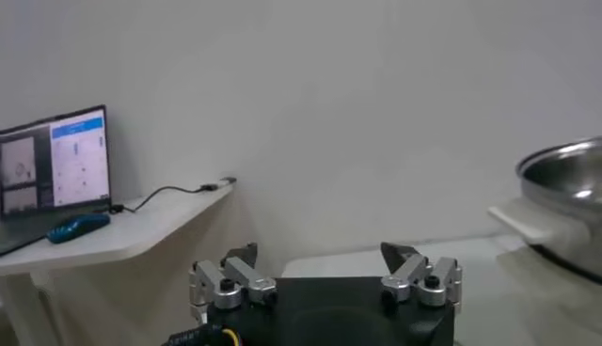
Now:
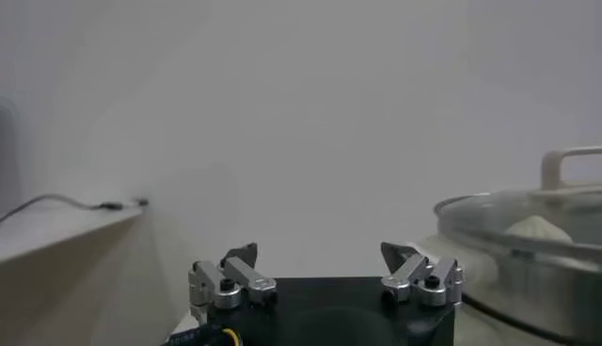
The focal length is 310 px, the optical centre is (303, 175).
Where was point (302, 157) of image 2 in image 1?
[370, 120]
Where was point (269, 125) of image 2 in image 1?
[334, 93]
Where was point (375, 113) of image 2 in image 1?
[443, 62]
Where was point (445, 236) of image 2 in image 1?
[531, 200]
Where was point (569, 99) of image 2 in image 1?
out of view
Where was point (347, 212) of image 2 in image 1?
[421, 168]
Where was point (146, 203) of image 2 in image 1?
[234, 180]
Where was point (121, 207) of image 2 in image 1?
[216, 187]
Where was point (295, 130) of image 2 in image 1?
[360, 94]
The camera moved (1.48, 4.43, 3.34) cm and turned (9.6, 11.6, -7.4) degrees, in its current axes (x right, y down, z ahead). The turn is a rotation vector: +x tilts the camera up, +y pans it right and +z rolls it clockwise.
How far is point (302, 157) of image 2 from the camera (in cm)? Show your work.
Match in image 1: (370, 120)
Lens distortion: small
Without the rotation = (370, 120) rotated by (-9.6, -11.6, 7.4) degrees = (309, 178)
Disparity in y = 178 − 157 = 21 px
Pixels from centre = 178 − 175 = 3 px
Depth = (focal length × move down − pixels from centre × move ahead) ÷ disparity = (310 × 4.43 − 3 × 3.34) ÷ 21 = (1373.3 − 10.02) ÷ 21 = 1363.28 ÷ 21 = 64.9 cm
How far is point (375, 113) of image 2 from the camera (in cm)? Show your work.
Match in image 1: (443, 62)
Lens distortion: small
Without the rotation = (443, 62) rotated by (-9.6, -11.6, 7.4) degrees = (378, 136)
Disparity in y = 136 − 113 = 23 px
Pixels from centre = 136 − 175 = -39 px
Depth = (focal length × move down − pixels from centre × move ahead) ÷ disparity = (310 × 4.43 − (-39) × 3.34) ÷ 23 = (1373.3 − (-130.26)) ÷ 23 = 1503.56 ÷ 23 = 65.4 cm
